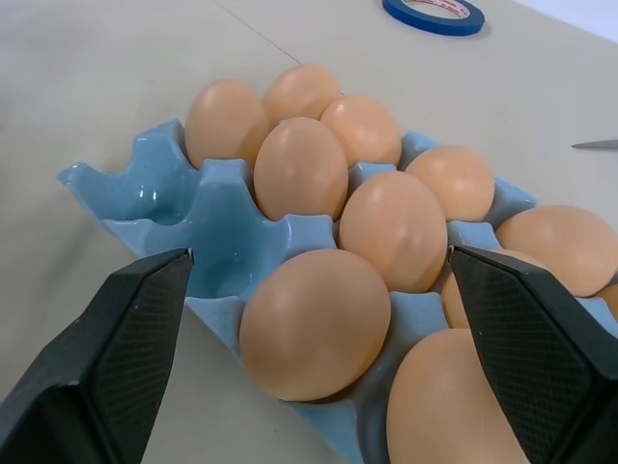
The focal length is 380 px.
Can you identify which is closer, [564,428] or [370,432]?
[564,428]

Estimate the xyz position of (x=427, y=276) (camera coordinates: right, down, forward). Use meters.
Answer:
(0.044, 0.016, 0.136)

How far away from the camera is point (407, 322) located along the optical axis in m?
0.121

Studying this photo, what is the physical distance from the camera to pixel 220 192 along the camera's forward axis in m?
0.159

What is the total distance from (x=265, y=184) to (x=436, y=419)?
0.341 ft

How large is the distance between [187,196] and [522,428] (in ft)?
0.485

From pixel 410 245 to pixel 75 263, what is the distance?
0.138 m

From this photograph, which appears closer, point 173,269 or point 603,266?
point 173,269

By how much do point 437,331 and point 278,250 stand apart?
6.2cm

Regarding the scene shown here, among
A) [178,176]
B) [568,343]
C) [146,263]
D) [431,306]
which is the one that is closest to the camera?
[568,343]

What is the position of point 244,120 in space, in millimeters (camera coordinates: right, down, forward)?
(-27, -52, 182)

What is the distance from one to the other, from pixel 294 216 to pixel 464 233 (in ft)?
0.221

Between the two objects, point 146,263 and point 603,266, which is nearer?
point 146,263

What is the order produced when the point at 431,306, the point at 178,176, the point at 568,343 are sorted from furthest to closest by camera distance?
the point at 178,176
the point at 431,306
the point at 568,343

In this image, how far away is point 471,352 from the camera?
101mm

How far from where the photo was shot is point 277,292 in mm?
112

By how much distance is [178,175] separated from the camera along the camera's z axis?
0.581ft

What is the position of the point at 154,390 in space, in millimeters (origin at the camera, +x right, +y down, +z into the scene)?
(-29, 31, 75)

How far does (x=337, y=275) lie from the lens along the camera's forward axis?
11.6 cm

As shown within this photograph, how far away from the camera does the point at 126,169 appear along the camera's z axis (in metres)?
0.173

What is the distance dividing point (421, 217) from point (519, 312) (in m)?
0.071

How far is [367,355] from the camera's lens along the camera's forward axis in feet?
0.365

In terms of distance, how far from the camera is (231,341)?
0.113m
